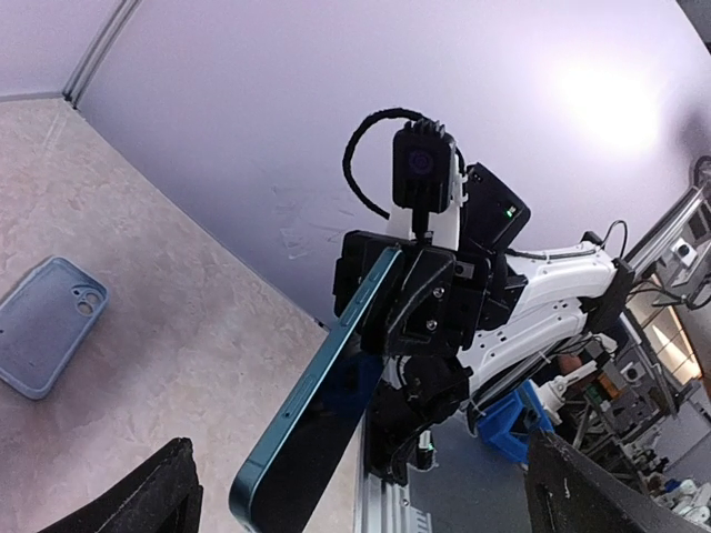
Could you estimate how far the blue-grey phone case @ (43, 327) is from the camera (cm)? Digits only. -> 25.8
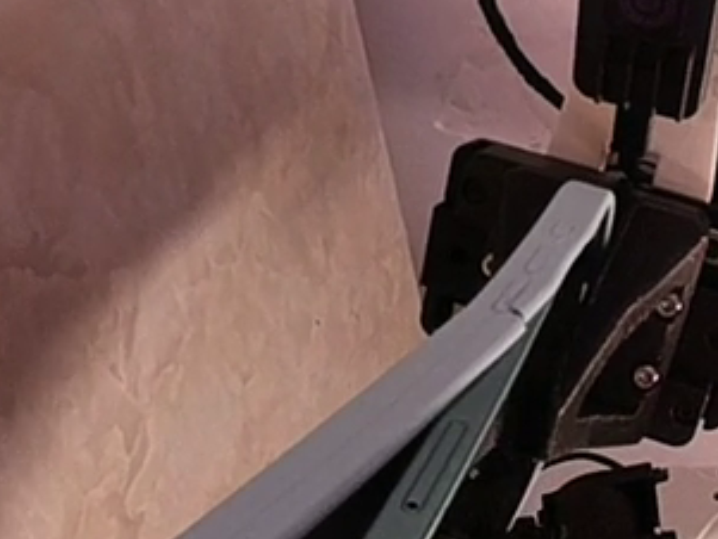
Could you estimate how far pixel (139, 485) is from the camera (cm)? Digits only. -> 22.3
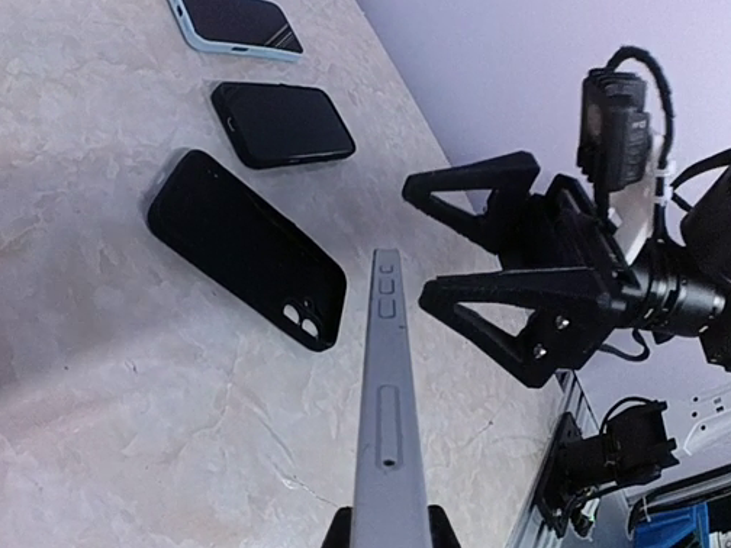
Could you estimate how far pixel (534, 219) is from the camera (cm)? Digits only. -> 28.4
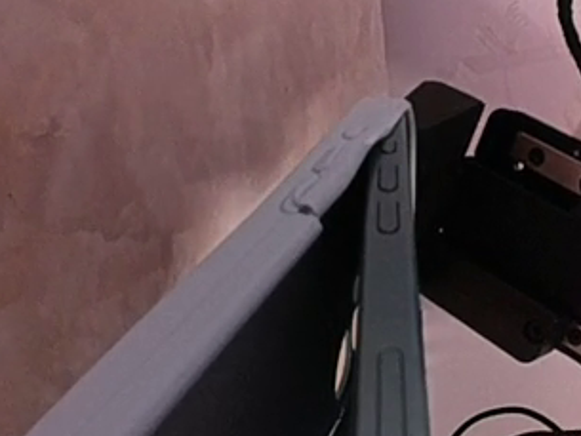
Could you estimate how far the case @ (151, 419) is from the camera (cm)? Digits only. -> 6.5
